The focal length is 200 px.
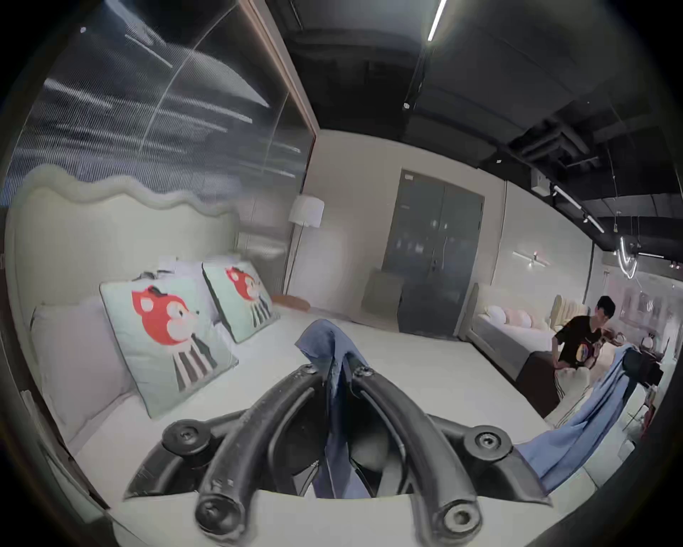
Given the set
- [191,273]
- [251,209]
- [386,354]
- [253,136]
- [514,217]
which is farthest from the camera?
[514,217]

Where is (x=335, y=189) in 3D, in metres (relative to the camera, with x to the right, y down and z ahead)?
(-0.096, -1.219, 2.785)

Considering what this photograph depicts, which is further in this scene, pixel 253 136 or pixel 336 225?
pixel 336 225

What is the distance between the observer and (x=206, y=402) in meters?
0.441

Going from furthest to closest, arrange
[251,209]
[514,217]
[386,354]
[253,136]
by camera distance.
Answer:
1. [514,217]
2. [251,209]
3. [253,136]
4. [386,354]

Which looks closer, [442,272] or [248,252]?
[248,252]

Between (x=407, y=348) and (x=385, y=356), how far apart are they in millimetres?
231

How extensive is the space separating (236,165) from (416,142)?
8.465ft

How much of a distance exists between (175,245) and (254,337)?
2.066ft

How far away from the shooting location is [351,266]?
2.890 m

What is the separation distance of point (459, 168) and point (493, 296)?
6.787 feet

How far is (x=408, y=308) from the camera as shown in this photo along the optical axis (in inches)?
114.95

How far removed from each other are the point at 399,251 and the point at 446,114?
6.393 ft

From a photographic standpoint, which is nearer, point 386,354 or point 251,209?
point 386,354

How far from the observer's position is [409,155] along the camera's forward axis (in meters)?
2.623

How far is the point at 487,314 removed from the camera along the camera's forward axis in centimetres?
246.0

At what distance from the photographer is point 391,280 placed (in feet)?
6.784

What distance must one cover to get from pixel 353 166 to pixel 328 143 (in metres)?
0.583

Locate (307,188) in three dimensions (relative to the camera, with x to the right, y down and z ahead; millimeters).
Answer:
(-504, -1259, 2811)

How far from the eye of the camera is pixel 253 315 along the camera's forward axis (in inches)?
37.05

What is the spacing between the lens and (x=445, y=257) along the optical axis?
277.8cm

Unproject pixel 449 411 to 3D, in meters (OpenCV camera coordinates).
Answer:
(0.426, 0.546, 0.601)

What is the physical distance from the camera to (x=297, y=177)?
2547mm
